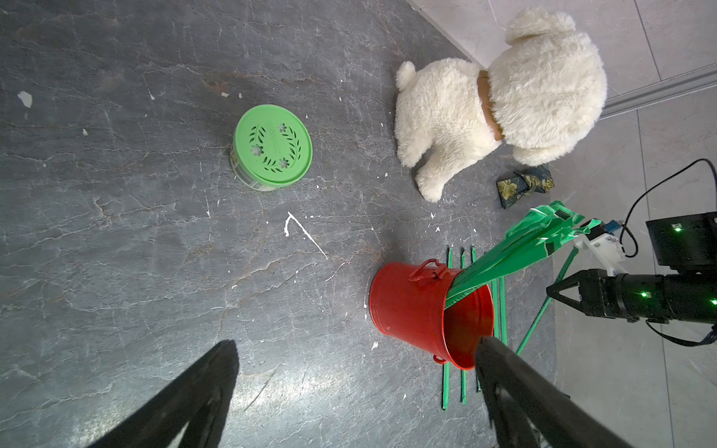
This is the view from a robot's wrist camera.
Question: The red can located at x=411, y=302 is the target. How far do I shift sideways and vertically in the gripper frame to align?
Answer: Aligning the claw with the red can located at x=411, y=302 in gripper coordinates takes 57 mm right and 111 mm down.

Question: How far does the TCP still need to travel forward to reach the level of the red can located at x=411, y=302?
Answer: Along the tool axis, the red can located at x=411, y=302 sits beyond the tool tip by 136 mm.

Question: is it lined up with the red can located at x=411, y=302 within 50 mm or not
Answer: no

